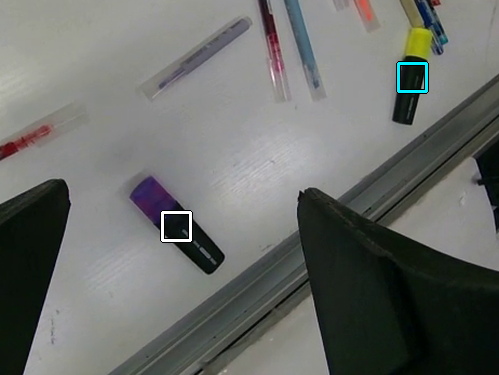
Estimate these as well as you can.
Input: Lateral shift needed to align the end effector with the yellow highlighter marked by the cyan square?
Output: Right: 0.237 m
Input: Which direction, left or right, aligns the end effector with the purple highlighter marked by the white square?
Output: Left
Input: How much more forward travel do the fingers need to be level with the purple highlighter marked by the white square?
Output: 0.092 m
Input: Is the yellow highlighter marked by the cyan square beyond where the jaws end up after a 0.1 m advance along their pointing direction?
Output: Yes
